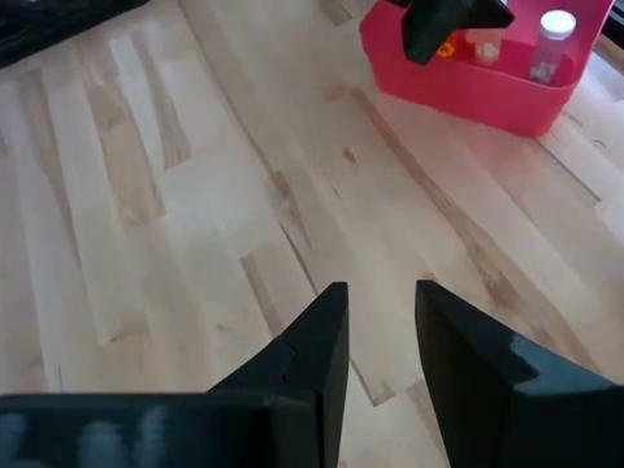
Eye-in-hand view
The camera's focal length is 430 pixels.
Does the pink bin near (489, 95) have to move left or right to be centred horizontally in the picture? left
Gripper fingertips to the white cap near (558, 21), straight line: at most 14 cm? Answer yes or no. no
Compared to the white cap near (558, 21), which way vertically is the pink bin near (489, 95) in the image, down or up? down
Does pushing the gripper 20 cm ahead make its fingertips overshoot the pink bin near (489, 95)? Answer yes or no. no
